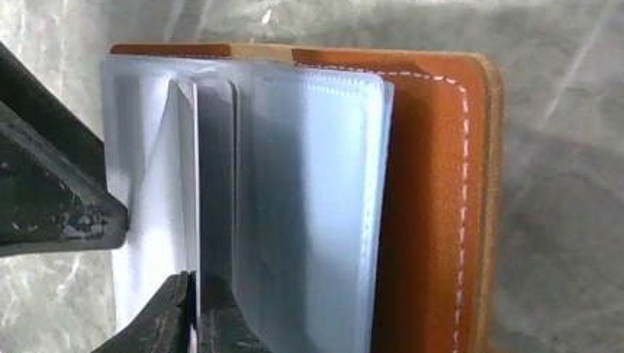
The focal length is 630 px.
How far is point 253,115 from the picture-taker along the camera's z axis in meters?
0.125

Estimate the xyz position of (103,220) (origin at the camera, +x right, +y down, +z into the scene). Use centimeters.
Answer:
(-5.9, 1.2, 17.3)

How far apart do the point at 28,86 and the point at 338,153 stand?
13.4 cm

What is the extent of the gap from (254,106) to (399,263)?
0.145ft

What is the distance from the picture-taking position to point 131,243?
0.179m

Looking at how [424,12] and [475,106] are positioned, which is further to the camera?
[424,12]

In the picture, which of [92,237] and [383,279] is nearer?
[383,279]

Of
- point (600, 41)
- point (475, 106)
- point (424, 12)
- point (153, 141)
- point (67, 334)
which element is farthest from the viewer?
point (67, 334)

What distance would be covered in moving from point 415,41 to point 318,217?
42 millimetres

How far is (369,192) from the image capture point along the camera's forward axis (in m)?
0.095

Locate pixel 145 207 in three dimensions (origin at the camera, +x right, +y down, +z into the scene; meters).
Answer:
(-0.045, 0.008, 0.164)

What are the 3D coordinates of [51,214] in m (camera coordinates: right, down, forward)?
(-0.073, 0.010, 0.167)

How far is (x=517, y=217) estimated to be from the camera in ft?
0.383

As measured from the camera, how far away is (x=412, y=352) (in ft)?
0.328

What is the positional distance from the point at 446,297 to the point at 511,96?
0.131ft

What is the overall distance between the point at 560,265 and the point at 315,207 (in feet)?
0.139

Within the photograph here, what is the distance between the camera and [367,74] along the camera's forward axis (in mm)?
90

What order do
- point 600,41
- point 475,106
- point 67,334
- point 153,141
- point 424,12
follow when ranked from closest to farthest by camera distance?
1. point 475,106
2. point 600,41
3. point 424,12
4. point 153,141
5. point 67,334

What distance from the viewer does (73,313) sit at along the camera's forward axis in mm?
285

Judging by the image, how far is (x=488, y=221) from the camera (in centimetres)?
9.0

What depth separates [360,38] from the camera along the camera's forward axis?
13.7 cm

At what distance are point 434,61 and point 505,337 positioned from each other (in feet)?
0.201

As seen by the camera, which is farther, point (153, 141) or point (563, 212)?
point (153, 141)
